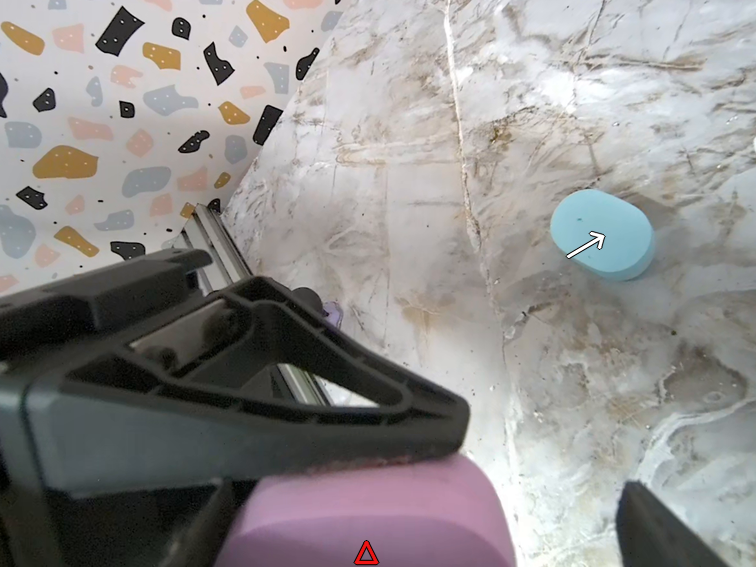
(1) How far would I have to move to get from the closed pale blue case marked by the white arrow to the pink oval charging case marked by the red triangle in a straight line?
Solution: Approx. 8.3 in
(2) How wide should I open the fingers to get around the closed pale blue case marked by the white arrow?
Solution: Approx. 1.7 in
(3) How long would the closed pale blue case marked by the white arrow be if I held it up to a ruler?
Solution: Approx. 2.3 in
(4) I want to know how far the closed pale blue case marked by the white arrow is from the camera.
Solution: Approx. 9.7 in
